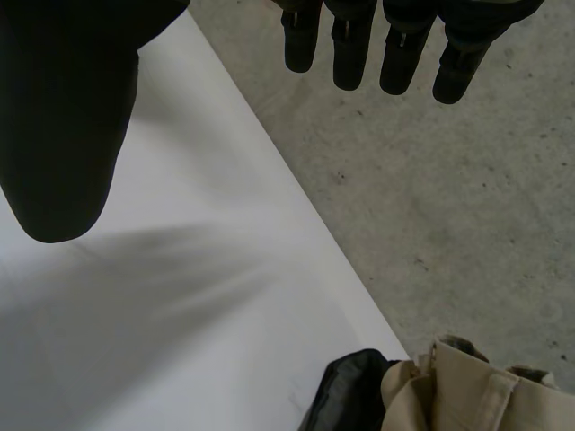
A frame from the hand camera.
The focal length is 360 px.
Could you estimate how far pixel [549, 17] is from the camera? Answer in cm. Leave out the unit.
52.7
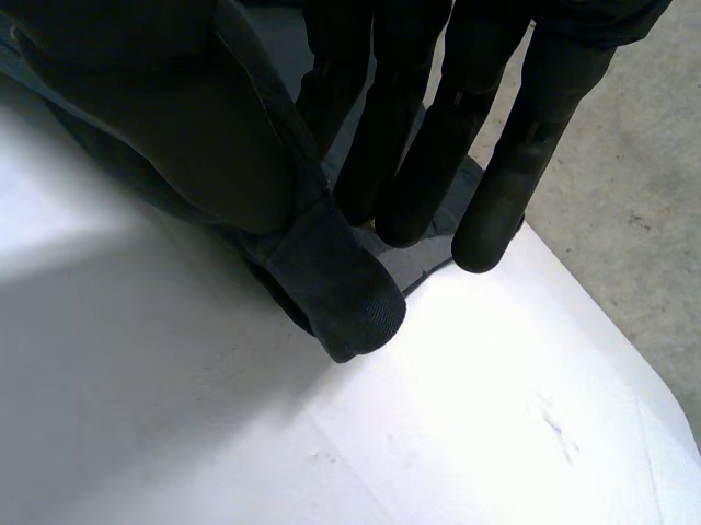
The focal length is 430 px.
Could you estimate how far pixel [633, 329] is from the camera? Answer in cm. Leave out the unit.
59.7
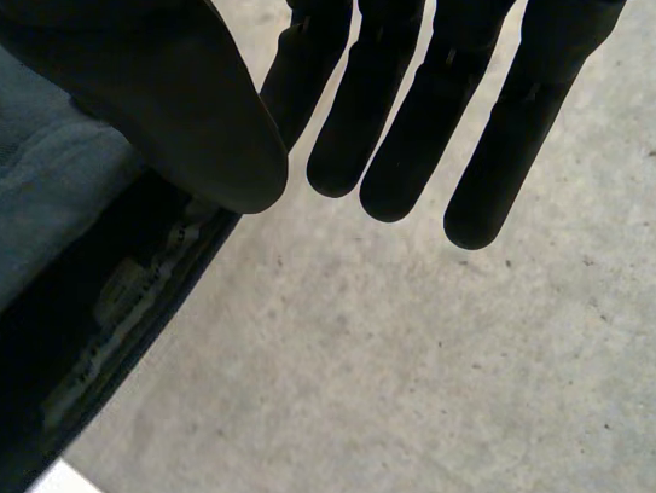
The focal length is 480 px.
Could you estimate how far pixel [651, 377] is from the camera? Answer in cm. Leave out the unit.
63.6
